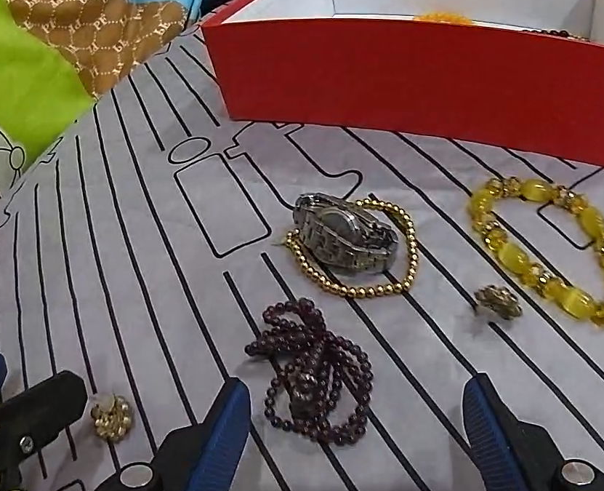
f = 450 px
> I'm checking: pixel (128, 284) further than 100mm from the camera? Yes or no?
Yes
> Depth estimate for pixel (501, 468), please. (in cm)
Roughly 7.9cm
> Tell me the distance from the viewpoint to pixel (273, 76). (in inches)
Roughly 9.2in
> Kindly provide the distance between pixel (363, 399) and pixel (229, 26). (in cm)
Roughly 19.2cm
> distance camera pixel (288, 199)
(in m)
Roughly 0.213m
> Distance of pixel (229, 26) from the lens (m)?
Roughly 0.217m
